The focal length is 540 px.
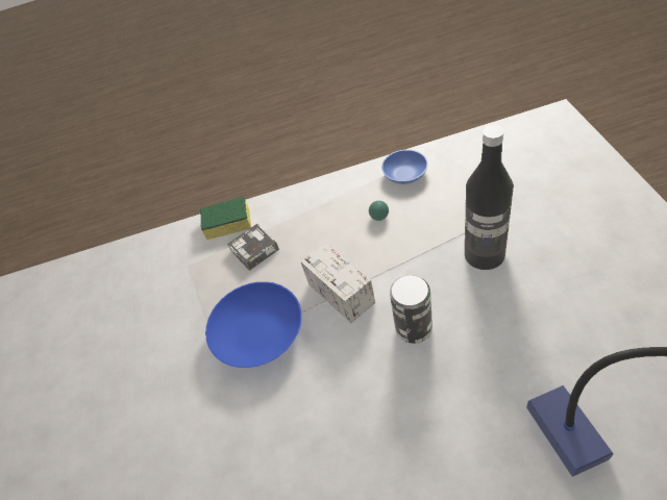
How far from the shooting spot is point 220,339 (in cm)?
100.8

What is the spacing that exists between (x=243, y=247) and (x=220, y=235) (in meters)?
0.093

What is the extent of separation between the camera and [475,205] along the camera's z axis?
90.4cm

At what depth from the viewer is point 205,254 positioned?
3.847ft

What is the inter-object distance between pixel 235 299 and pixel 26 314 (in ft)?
1.591

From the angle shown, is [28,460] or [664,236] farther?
[664,236]

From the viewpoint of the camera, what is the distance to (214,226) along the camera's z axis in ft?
3.836

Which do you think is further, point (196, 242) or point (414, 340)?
point (196, 242)

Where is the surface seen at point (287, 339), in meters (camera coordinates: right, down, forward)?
(-0.085, 0.163, 0.988)

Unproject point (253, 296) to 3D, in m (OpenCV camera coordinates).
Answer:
(-0.156, 0.091, 1.055)

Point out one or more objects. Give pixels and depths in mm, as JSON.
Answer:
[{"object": "box", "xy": [253, 247], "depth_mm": 1125}, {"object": "sponge", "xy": [225, 218], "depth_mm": 1177}, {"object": "bowl", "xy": [253, 324], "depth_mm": 1030}]

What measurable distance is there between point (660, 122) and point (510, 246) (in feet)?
6.038

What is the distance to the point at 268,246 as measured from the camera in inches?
44.09

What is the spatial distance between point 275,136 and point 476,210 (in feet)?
6.752

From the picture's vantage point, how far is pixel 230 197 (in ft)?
8.510

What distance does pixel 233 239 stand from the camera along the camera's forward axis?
1187mm

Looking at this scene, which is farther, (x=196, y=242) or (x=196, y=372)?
(x=196, y=242)

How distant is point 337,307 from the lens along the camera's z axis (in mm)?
1010
